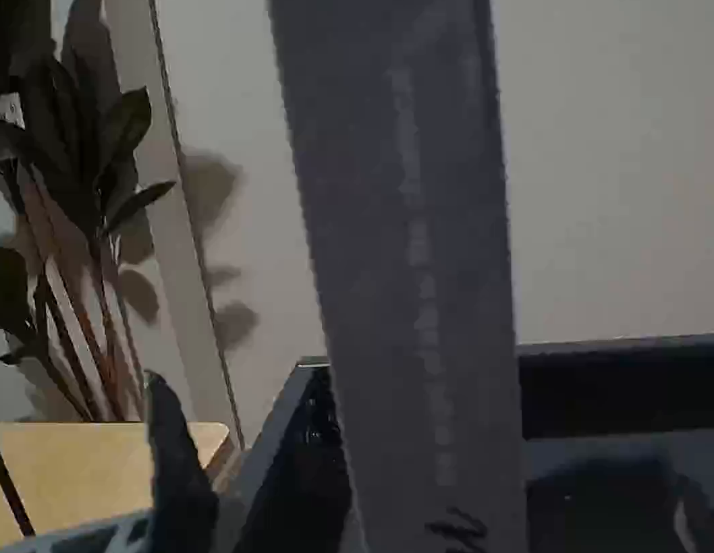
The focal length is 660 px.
- Order the spot at pixel column 365, row 284 and the spot at pixel column 206, row 164 by distance to the camera: which is closest?
= spot at pixel column 365, row 284
- How far away from the viewer does the spot at pixel column 67, row 259 sit? [feet] Just the number.
= 5.1
- the depth at the spot at pixel column 690, row 485? [feet] Just the number.
= 1.0
- what depth is the spot at pixel column 301, row 469 at
[feet] Just the number.
= 1.1
